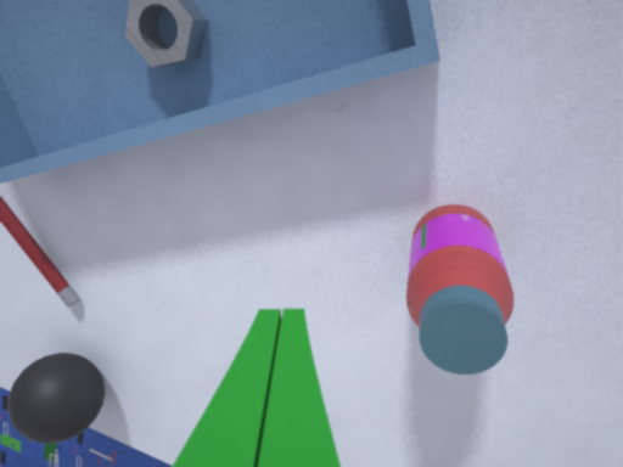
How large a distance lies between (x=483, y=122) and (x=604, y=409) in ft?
0.58

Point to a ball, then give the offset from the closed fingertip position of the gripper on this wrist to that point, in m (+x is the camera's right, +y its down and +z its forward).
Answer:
(56, 398), offset (-0.154, 0.079, 0.165)

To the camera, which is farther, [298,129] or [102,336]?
[102,336]

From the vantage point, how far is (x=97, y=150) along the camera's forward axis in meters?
0.23

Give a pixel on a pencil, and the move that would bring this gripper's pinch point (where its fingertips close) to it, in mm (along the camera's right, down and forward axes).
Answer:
(37, 254), offset (-172, -11, 176)

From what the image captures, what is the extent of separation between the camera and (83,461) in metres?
1.46

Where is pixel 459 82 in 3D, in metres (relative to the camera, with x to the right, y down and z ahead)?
(0.069, -0.070, 0.217)

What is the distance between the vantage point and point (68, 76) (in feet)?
0.85

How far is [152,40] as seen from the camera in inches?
9.09

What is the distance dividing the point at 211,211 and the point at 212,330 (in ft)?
0.27

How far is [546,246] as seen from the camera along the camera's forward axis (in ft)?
0.77

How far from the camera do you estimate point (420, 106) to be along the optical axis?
0.23m

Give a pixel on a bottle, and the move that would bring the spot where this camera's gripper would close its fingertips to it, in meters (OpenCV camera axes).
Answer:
(459,290), offset (0.061, -0.005, 0.038)

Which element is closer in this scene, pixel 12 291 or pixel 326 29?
pixel 326 29

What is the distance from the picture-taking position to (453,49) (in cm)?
21.2

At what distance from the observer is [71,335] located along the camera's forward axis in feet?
1.11

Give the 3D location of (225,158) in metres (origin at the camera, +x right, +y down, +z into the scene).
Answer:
(-0.047, -0.041, 0.258)

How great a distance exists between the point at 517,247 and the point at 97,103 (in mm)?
239

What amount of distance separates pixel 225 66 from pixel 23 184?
16.2 cm

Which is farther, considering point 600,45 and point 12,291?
point 12,291

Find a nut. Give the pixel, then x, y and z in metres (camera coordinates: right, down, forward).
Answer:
[150,35], at (-0.079, -0.097, 0.230)
